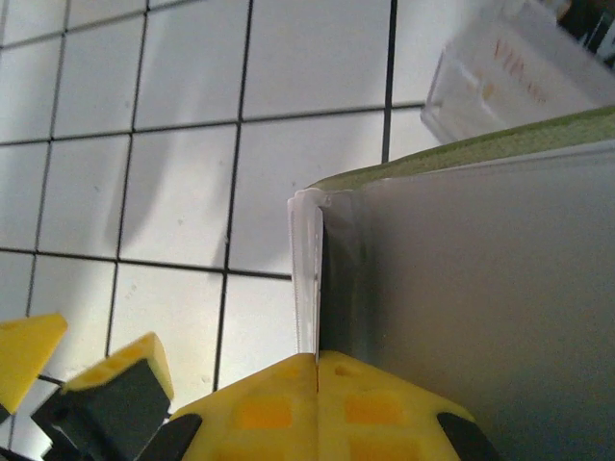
| sensor-to-point (x=162, y=89) distance (cm) | 28.7 |
| foreground pick, point (x=236, y=54) vs point (x=414, y=400) | point (x=414, y=400) |
| depth reading for point (x=282, y=44) (cm) | 24.8 |
| further back: point (x=153, y=108) or point (x=297, y=177) | point (x=153, y=108) |
